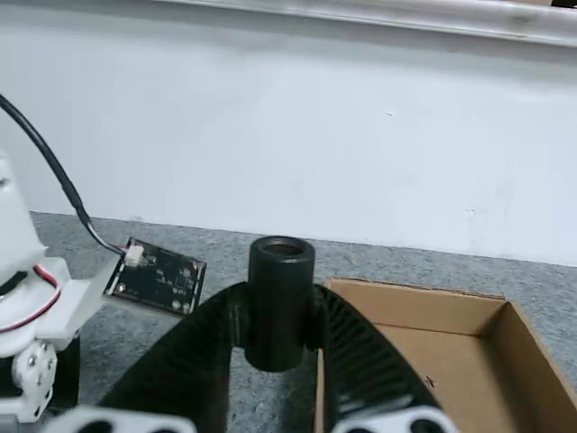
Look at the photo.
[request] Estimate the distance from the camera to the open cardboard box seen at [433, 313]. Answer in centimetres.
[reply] Approx. 33.7 cm
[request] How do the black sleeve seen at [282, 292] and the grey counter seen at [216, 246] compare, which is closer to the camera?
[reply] The black sleeve
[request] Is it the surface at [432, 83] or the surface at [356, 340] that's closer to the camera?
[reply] The surface at [356, 340]
